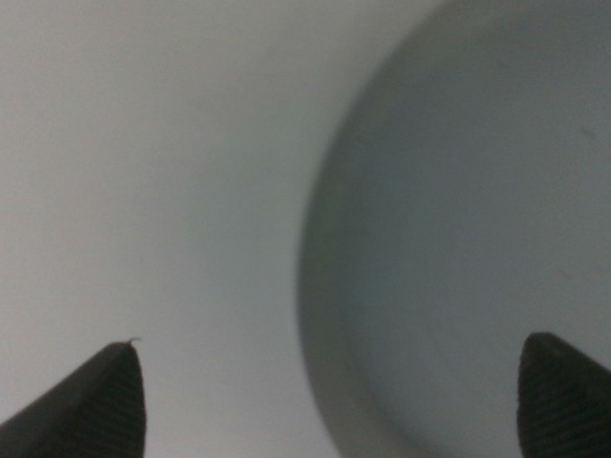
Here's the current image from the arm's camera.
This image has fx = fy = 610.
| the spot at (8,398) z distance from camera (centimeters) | 18.5 |
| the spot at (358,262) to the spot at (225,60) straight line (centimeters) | 7.1 |
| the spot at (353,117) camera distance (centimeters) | 18.0 |
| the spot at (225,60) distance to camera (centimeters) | 17.4 |
